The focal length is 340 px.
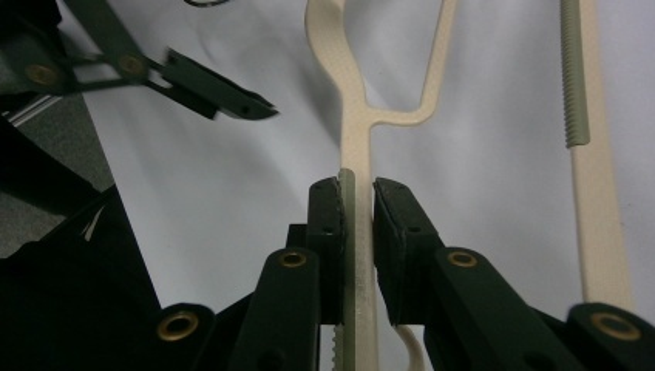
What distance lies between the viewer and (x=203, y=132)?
7.54 inches

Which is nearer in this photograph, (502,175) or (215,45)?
(502,175)

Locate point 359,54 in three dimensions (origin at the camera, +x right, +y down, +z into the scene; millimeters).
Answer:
(18, -74, 190)

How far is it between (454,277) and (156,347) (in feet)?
0.167

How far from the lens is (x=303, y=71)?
19.3 centimetres

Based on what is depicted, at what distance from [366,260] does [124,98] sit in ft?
0.656

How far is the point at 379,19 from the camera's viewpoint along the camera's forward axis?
195mm

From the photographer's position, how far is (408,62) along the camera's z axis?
0.183 m

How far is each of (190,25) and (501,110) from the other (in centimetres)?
19.6

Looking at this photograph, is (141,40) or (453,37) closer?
(453,37)

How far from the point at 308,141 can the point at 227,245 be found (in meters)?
0.067

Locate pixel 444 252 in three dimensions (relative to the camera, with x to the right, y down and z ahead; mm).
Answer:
(24, 14, 69)

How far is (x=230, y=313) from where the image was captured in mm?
63

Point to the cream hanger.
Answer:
(345, 99)

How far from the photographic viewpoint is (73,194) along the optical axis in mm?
427

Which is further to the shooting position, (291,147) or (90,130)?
(90,130)

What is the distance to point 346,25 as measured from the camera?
0.198 metres

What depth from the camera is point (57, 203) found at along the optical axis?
16.69 inches
